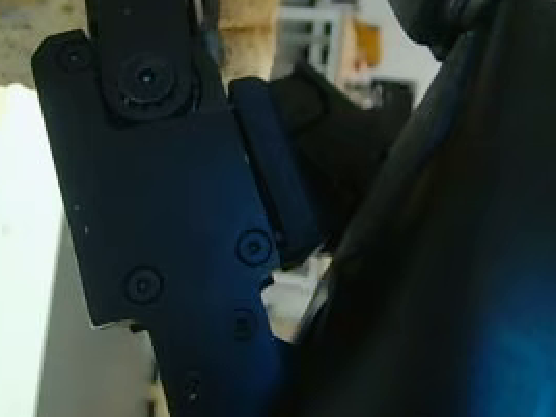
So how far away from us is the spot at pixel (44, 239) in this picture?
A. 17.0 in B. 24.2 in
B
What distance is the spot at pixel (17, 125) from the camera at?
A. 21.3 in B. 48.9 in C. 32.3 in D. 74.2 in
A
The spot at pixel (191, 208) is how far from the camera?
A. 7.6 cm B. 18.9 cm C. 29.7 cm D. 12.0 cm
A
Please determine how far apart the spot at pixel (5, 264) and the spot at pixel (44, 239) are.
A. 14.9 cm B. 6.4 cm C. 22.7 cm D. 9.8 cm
B
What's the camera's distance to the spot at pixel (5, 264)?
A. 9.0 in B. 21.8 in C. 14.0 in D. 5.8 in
B
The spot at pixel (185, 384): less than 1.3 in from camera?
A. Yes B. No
B
